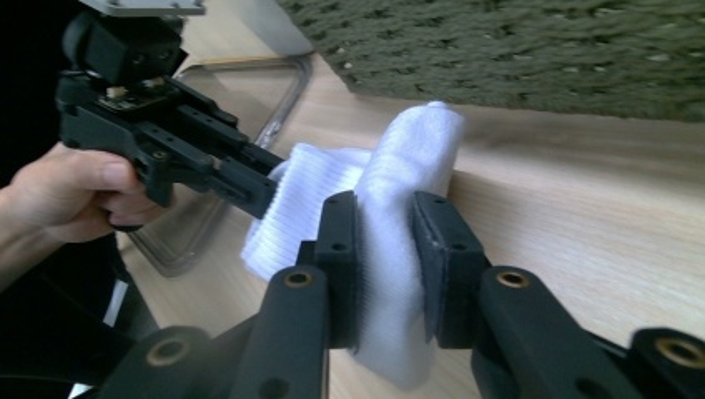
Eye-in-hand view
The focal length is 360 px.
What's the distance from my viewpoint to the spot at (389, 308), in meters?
roughly 0.09 m
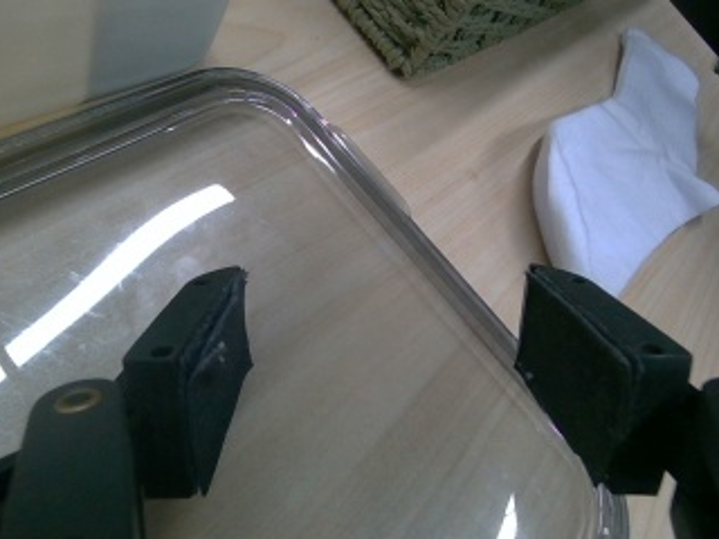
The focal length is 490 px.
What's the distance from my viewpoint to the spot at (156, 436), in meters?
roughly 0.07 m
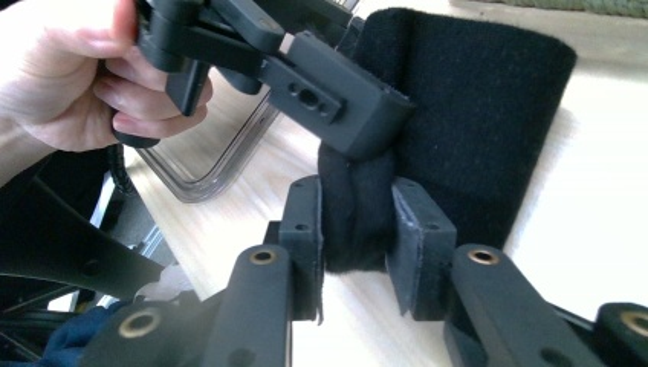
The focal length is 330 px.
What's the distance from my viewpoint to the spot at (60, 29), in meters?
roughly 0.11 m
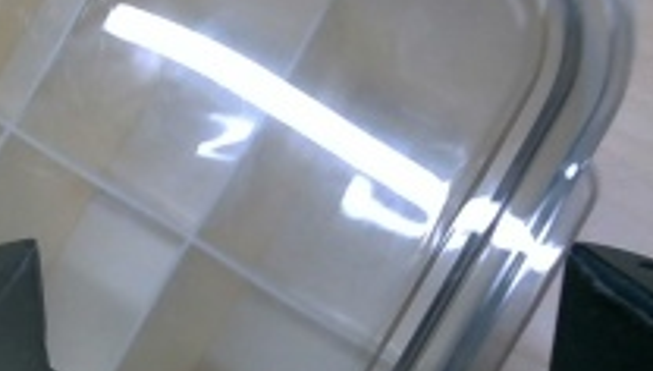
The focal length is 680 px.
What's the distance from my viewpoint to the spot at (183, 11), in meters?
roughly 0.20 m
